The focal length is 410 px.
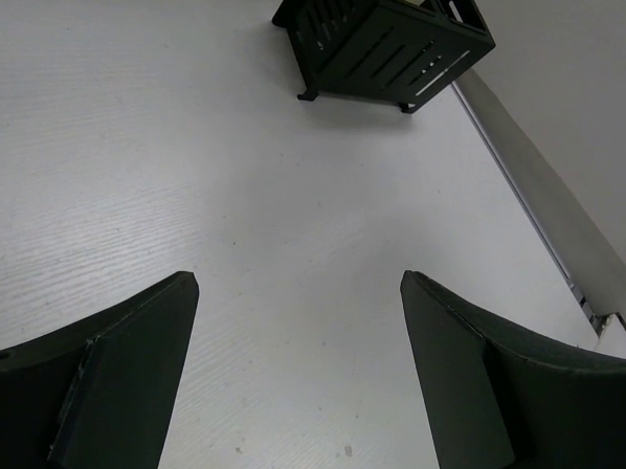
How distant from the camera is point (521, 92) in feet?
2.109

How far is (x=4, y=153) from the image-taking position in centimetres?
26.1

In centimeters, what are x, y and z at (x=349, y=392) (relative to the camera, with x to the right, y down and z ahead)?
(3.0, 12.9, 33.5)

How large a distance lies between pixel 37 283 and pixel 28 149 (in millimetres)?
92

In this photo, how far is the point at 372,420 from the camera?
1.106ft

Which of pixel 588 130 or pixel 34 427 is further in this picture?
pixel 588 130

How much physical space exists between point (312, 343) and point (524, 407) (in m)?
0.279

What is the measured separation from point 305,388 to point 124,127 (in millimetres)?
245

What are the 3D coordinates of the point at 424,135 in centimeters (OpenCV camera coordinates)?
(14.7, -13.1, 54.0)

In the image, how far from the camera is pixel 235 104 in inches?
15.05

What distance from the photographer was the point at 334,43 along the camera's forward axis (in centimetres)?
38.2

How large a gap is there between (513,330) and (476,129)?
2.035 feet

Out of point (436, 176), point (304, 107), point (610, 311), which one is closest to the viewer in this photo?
point (304, 107)

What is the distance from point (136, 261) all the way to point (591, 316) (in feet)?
2.227

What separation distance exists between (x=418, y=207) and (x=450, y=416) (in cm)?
39.7

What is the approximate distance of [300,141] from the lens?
1.349ft

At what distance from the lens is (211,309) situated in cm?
29.8

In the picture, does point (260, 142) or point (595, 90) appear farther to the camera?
point (595, 90)

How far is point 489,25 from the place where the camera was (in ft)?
2.103

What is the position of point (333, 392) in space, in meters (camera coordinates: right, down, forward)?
(0.016, 0.126, 0.328)

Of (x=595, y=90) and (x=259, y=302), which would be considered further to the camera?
(x=595, y=90)

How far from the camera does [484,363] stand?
0.077m

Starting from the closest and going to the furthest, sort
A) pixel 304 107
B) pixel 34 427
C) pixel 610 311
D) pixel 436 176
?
pixel 34 427
pixel 304 107
pixel 436 176
pixel 610 311
